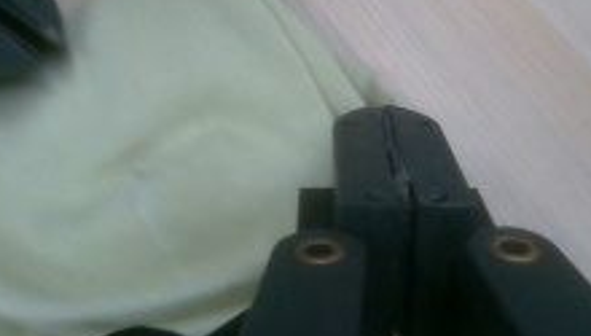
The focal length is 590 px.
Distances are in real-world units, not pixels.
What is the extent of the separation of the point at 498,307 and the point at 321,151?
0.053 metres

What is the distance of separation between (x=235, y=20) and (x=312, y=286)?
3.83 inches

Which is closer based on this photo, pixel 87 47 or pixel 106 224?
pixel 106 224

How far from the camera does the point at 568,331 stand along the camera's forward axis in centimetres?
5.4

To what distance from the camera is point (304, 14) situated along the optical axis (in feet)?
0.478

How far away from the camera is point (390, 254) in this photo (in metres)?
0.074

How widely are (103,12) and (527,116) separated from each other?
0.362 ft

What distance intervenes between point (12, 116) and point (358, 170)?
102 mm

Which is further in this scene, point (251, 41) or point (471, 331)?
point (251, 41)

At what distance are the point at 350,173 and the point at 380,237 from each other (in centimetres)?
1.0

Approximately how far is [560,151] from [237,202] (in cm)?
6.9

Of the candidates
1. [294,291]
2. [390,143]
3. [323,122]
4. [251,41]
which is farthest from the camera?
[251,41]

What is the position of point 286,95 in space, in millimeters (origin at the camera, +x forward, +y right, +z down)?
(118, -2, -15)

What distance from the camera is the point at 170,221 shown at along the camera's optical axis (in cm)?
11.2

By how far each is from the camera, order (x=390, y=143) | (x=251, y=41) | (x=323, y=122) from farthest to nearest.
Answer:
1. (x=251, y=41)
2. (x=323, y=122)
3. (x=390, y=143)

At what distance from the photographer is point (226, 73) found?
0.128m

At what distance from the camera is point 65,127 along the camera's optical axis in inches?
5.52

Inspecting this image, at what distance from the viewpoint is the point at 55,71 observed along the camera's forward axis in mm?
147

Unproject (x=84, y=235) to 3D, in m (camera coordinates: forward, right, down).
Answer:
(0.114, -0.040, 0.012)

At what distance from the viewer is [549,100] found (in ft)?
0.418

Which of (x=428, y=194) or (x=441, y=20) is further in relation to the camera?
(x=441, y=20)

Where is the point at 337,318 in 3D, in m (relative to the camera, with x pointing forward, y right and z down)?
(0.058, 0.004, 0.014)

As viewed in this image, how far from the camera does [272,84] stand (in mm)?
121
